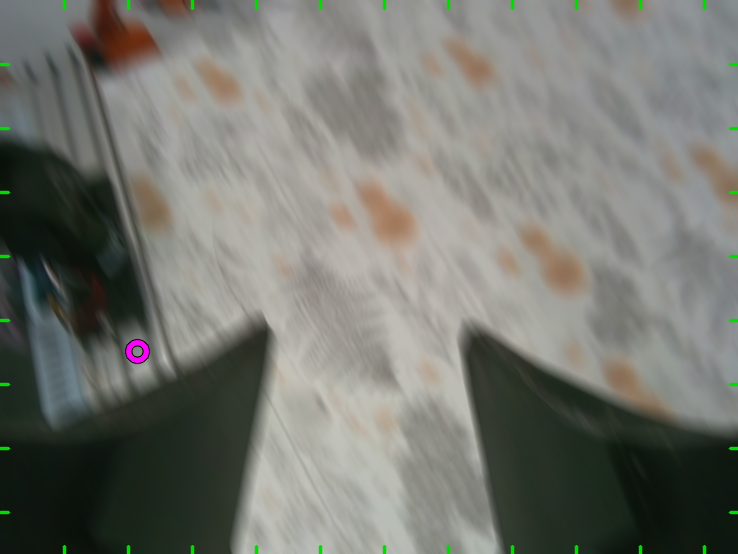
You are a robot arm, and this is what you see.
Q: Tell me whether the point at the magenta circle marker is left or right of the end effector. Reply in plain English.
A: Pretty sure it's left.
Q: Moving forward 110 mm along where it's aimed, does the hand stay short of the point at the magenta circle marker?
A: yes
